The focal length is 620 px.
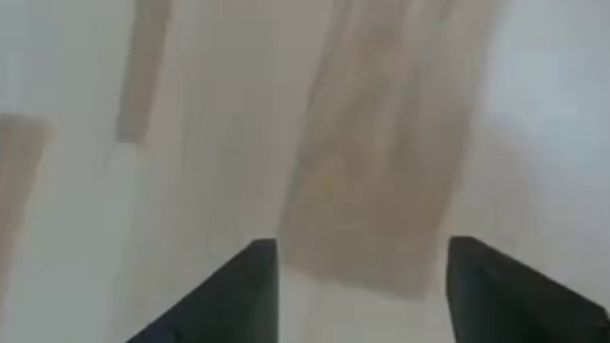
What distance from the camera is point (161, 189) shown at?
0.581 ft

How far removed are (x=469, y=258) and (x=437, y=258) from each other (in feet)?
0.276

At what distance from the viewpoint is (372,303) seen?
0.181 m

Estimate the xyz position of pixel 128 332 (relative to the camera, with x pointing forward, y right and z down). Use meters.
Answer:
(0.184, -0.052, 0.047)

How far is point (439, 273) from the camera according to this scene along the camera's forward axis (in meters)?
0.179

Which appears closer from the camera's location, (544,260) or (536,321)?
(536,321)

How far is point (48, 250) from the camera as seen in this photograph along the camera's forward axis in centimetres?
18.0

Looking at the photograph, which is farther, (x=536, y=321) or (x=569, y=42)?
(x=569, y=42)

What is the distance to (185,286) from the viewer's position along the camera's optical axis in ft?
0.594

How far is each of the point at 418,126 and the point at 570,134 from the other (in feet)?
0.140

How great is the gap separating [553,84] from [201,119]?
0.099m

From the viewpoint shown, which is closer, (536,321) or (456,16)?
(536,321)

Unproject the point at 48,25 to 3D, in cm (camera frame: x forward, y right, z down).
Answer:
(17.1, -7.1, -4.1)

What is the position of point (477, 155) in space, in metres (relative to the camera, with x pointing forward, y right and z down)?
(0.174, 0.049, -0.005)

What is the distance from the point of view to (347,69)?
0.171 metres

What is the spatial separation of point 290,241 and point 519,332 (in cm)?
10.6

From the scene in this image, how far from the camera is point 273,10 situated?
0.169m

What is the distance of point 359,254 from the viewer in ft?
0.586

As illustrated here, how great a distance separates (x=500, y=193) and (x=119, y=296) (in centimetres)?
11.4

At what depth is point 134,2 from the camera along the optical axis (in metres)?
0.170

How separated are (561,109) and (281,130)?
0.078 meters
